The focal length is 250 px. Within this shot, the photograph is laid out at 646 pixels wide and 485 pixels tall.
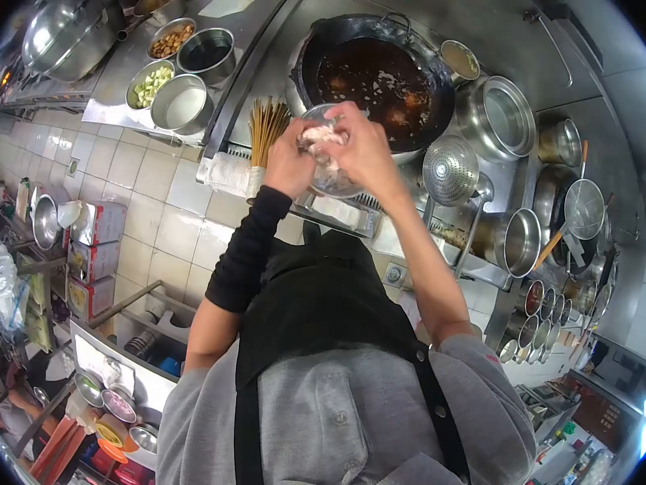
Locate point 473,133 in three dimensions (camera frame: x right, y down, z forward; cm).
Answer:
(56.9, -41.6, 75.1)

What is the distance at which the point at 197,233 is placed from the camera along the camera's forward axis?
1.412 metres

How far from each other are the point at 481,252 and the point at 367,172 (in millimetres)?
752

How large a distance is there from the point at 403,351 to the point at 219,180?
0.610m

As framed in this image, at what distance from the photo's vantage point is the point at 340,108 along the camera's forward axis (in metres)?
0.304

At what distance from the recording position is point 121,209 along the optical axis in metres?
1.264

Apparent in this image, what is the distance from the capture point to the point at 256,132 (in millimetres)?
608

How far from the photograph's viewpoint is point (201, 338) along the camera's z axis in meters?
0.317

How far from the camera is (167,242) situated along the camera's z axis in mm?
1402

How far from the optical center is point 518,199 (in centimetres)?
82.0

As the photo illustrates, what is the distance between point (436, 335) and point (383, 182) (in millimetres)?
274

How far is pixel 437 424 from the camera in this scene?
0.527ft

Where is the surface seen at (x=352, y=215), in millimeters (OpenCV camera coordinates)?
(81, -74, 680)

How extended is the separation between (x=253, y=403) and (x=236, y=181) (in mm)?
567

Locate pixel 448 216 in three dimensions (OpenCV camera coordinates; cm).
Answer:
(46.3, -9.7, 83.4)

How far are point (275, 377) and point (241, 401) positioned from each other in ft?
0.150

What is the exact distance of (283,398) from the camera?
19.9cm

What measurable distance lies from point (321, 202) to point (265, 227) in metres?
0.351
